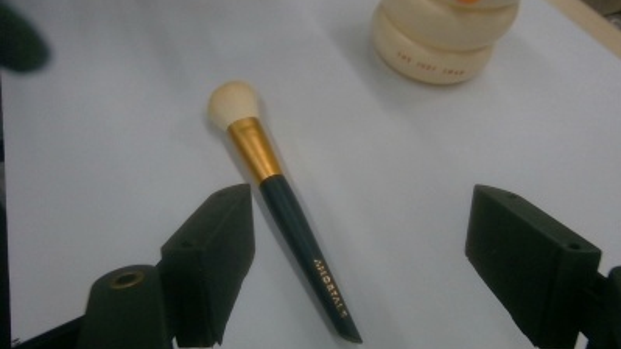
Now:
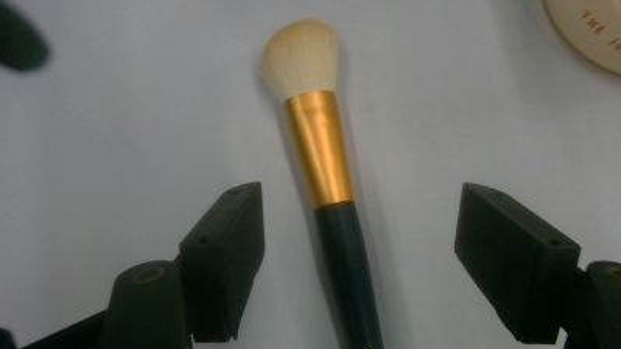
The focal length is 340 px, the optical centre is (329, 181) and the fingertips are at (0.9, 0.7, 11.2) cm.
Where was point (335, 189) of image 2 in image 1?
[268, 166]
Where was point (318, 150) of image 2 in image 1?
[253, 149]
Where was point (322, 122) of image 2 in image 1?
[253, 133]
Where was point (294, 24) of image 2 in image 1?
[225, 84]
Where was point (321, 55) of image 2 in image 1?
[245, 97]
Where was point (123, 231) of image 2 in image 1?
[117, 237]
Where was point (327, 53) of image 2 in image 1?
[249, 97]
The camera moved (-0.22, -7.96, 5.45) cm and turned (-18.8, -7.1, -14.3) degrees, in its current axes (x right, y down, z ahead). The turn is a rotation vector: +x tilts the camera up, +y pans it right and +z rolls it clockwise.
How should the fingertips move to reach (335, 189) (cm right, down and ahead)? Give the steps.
Match in image 1: (268, 166)
Lens distortion: small
Corrected for the turn = (268, 166) rotated by (18.8, 7.1, 14.3) degrees = (328, 40)
Parallax in y = 40 - 189 = -149 px
Pixels from centre = 40 - 181 = -141 px
Depth = (focal length × move down - pixels from centre × move ahead) / parallax = (340 × (-7.96) - (-141) × 5.45) / (-149) = (-2706.4 - (-768.45)) / (-149) = -1937.95 / (-149) = 13.0 cm
Right of the camera = (x - centre x) × depth / focal length = (335 - 329) × 13.0 / 340 = 0.2 cm
Down from the camera = (y - centre y) × depth / focal length = (189 - 181) × 13.0 / 340 = 0.3 cm
From the fingertips = (right, down, depth) - fingertips = (0.2, 0.3, 13.0) - (0.9, 0.7, 11.2) = (-0.7, -0.4, 1.8) cm
If I closed now, would that point be between the fingertips? no
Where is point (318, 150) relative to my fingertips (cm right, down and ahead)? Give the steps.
Match in image 1: (253, 149)
Lens distortion: small
Corrected for the turn = (253, 149) rotated by (18.8, 7.1, 14.3) degrees = (317, 17)
Parallax in y = 17 - 150 = -133 px
Pixels from centre = 17 - 181 = -164 px
Depth = (focal length × move down - pixels from centre × move ahead) / parallax = (340 × (-7.96) - (-164) × 5.45) / (-133) = (-2706.4 - (-893.8)) / (-133) = -1812.6 / (-133) = 13.6 cm
Right of the camera = (x - centre x) × depth / focal length = (318 - 329) × 13.6 / 340 = -0.4 cm
Down from the camera = (y - centre y) × depth / focal length = (150 - 181) × 13.6 / 340 = -1.2 cm
From the fingertips = (right, down, depth) - fingertips = (-0.4, -1.2, 13.6) - (0.9, 0.7, 11.2) = (-1.3, -1.9, 2.4) cm
If I closed now, would that point be between the fingertips? no
